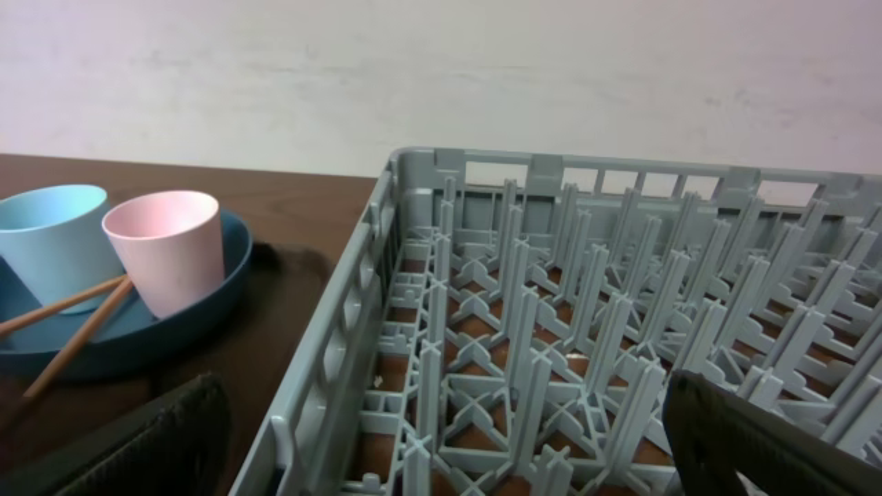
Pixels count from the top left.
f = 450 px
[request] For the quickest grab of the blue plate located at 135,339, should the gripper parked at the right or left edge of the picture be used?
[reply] left
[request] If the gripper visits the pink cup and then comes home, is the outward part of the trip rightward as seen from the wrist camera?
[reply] no
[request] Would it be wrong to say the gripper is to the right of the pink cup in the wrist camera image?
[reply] no
